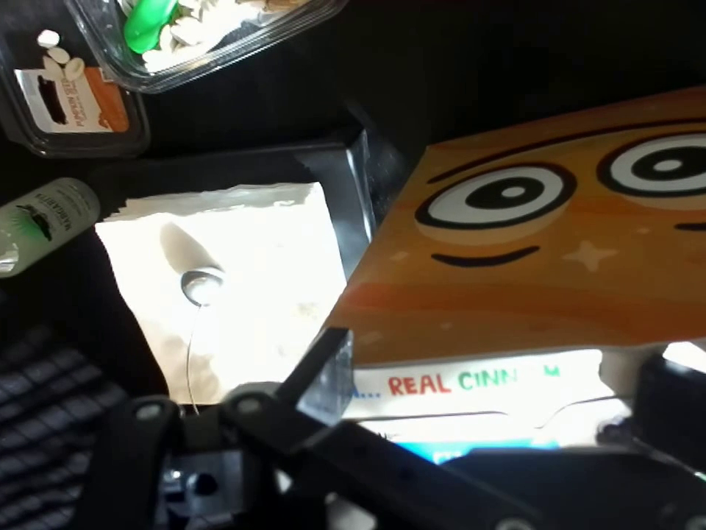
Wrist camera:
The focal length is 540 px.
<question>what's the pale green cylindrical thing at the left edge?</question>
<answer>A bottle</answer>
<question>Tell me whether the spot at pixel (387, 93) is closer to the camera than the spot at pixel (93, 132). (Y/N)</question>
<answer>Y.</answer>
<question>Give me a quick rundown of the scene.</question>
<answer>A dark surface holds an orange cartoon-faced box on the right and a brightly lit white sheet or napkin with a shiny round metal item on it in the middle. Clear plastic containers, one holding pale seed-like pieces and a green object, are at the top left, with a bottle below them. Dark gripper parts cover much of the bottom of the view.</answer>
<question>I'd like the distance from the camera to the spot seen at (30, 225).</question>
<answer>0.435 m.</answer>
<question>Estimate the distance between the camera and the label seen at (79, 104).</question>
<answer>0.454 m.</answer>
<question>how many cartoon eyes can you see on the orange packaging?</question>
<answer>Two</answer>
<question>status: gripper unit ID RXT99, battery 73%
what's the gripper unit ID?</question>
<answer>The gripper unit ID is RXT99.</answer>
